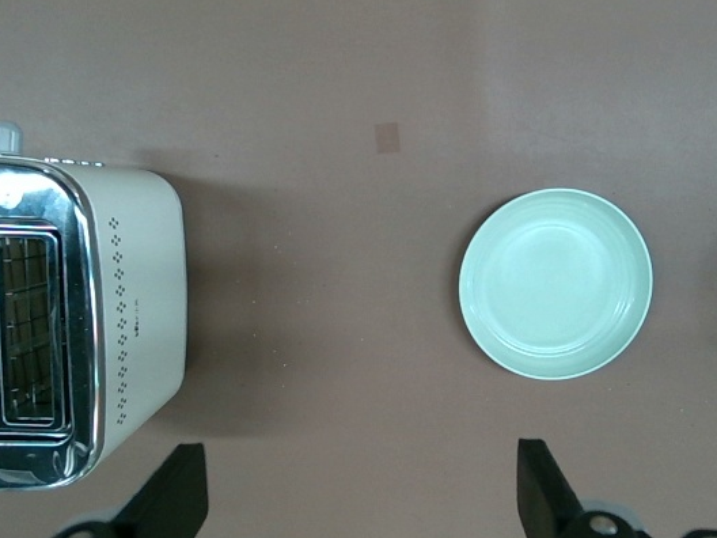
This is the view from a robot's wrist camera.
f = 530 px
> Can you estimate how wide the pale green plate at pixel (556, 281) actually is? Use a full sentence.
Measured across, the pale green plate at pixel (556, 281) comes to 20cm.
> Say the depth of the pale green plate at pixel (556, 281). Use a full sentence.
In this image, the depth of the pale green plate at pixel (556, 281) is roughly 55cm.
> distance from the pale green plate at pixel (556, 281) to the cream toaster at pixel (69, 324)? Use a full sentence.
The 3D distance between the pale green plate at pixel (556, 281) and the cream toaster at pixel (69, 324) comes to 44cm.
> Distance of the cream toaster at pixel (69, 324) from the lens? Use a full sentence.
The estimated depth of the cream toaster at pixel (69, 324) from the camera is 38cm.
